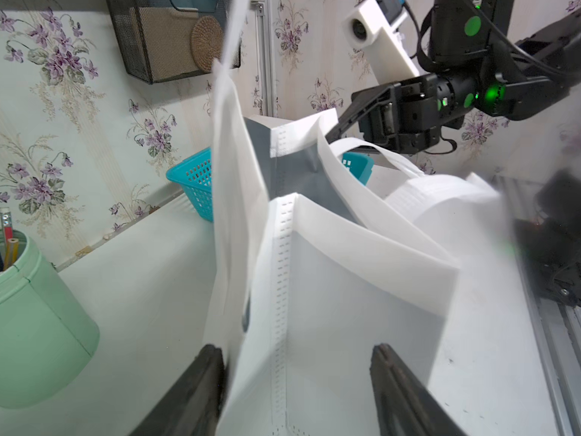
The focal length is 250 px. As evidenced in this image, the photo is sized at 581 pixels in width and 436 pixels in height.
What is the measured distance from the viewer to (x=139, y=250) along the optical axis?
47.9 centimetres

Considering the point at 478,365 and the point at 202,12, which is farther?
the point at 202,12

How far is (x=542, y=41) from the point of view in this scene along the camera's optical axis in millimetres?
259

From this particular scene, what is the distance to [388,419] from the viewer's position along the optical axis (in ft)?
0.262

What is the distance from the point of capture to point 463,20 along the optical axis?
23.8 centimetres

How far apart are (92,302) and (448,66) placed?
1.842ft

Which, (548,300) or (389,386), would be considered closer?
(389,386)

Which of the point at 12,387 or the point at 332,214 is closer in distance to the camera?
the point at 332,214

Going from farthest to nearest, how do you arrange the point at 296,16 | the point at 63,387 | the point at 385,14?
the point at 296,16
the point at 63,387
the point at 385,14

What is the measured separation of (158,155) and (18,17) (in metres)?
0.281

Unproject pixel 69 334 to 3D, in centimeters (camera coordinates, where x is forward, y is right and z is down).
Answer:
(30.1, -25.3, 12.4)

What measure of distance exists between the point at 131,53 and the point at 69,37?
90mm

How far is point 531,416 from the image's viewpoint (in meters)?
0.276

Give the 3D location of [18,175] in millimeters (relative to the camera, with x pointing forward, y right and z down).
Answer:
(409, -424, -63)

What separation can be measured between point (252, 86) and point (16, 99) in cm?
58.6

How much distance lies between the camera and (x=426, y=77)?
0.230 metres

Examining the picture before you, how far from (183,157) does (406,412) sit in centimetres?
70.3

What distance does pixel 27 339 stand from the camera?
263mm

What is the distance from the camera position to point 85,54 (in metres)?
0.443

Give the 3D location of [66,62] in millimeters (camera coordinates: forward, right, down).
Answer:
(424, -369, -240)

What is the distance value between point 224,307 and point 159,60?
500 mm

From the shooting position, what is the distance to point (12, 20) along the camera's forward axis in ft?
1.195

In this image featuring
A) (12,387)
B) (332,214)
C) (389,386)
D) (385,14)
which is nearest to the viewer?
(389,386)
